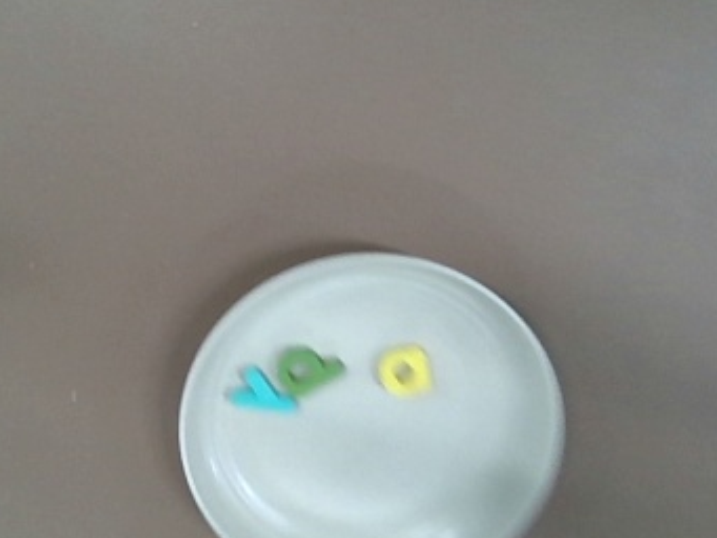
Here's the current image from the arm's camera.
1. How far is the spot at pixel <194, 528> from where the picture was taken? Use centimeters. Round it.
45 centimeters.
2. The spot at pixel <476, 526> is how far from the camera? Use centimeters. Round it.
45 centimeters.
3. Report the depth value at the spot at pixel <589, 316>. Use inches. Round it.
17 inches.
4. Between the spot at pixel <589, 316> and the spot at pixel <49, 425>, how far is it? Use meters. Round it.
0.30 meters.
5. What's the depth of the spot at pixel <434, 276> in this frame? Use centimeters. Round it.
40 centimeters.
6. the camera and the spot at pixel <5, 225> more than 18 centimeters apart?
Yes.
